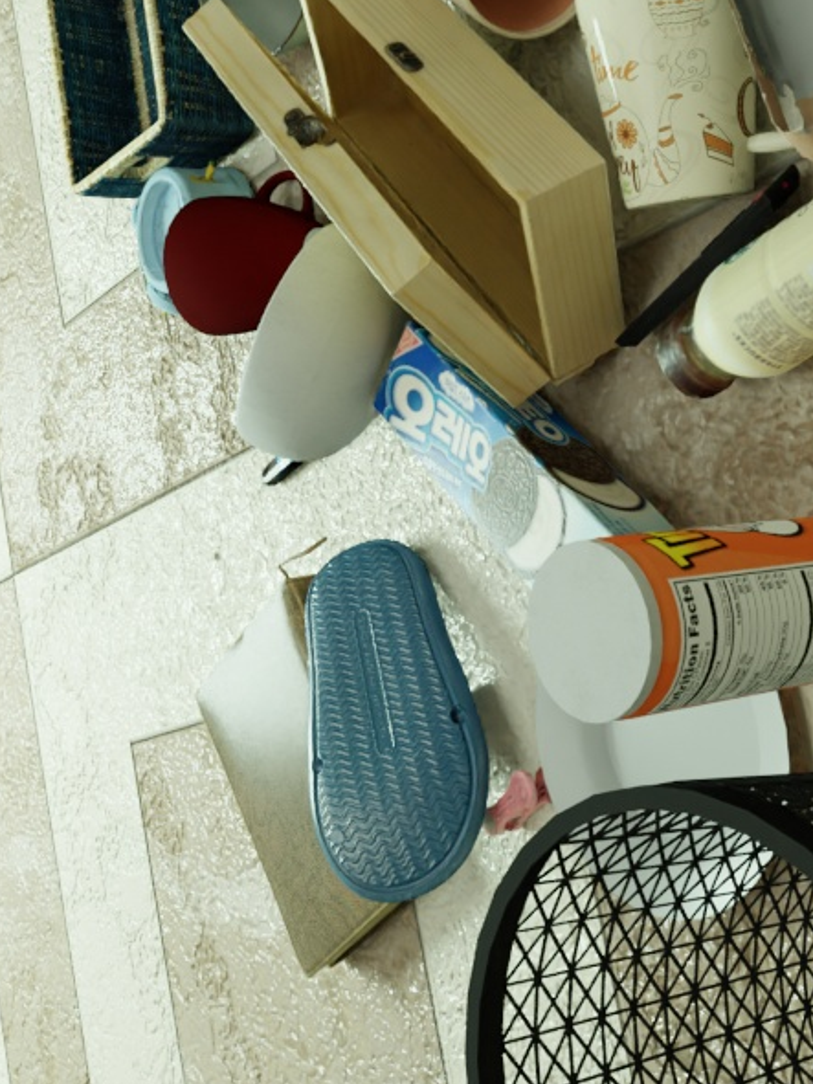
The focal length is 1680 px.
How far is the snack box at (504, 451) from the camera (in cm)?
84.4
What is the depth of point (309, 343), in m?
0.91
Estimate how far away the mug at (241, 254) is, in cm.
103.5
